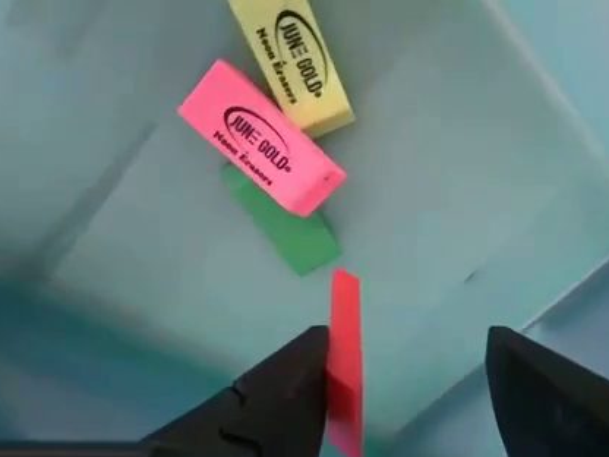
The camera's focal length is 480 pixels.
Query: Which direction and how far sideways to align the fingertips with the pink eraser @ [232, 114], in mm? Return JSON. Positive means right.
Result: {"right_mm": -51}
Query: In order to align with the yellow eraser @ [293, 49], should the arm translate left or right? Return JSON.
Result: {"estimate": "left"}
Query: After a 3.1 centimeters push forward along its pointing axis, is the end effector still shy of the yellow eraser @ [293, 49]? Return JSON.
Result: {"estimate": true}
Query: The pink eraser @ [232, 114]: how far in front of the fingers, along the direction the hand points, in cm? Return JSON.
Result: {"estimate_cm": 4.7}
